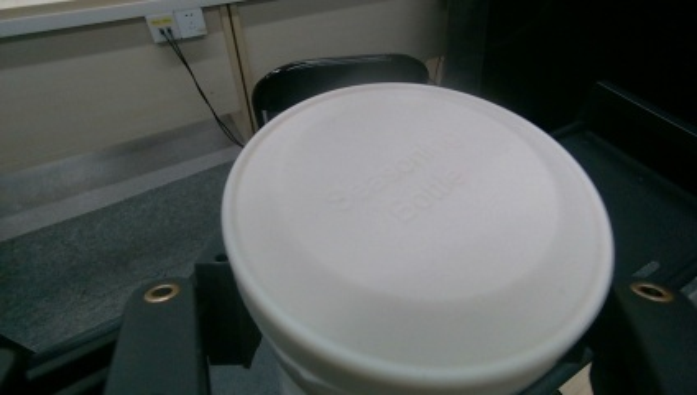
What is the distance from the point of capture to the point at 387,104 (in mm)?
97

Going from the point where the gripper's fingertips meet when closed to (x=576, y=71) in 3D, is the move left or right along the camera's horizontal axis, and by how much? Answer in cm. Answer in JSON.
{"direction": "right", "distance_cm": 80.1}

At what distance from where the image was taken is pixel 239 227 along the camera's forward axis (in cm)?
7.2

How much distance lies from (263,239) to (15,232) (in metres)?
1.911

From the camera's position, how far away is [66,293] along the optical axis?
125.7 cm

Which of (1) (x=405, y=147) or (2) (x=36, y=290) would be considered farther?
(2) (x=36, y=290)

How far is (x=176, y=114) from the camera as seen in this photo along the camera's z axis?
1.583 meters

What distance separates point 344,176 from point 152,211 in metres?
1.670

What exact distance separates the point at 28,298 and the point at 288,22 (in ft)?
4.726

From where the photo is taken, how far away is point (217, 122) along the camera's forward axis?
1.735 metres

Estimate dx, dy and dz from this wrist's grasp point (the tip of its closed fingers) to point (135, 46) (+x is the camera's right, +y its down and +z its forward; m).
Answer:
(-0.816, -0.578, 1.226)

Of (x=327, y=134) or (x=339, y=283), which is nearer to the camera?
(x=339, y=283)

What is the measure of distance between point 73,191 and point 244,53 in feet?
3.227

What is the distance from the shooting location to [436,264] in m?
0.068

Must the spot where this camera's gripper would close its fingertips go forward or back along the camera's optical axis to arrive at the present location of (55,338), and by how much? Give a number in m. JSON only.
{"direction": "forward", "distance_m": 1.034}

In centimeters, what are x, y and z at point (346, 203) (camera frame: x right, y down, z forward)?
(-0.1, 0.1, 7.7)

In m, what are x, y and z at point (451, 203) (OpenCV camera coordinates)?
(0.022, 0.001, 0.077)

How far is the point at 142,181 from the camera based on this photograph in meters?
1.622

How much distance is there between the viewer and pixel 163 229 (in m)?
1.456

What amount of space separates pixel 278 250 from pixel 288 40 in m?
1.705

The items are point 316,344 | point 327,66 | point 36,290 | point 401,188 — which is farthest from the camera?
point 36,290

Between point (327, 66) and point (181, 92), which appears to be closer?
point (327, 66)

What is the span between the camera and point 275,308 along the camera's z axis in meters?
0.062

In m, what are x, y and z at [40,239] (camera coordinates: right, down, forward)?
(-1.235, 0.166, 1.417)

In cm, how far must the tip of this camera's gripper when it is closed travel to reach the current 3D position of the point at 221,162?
173.0

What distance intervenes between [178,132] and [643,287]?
1.970 m

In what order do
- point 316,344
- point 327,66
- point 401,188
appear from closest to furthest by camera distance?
point 316,344
point 401,188
point 327,66
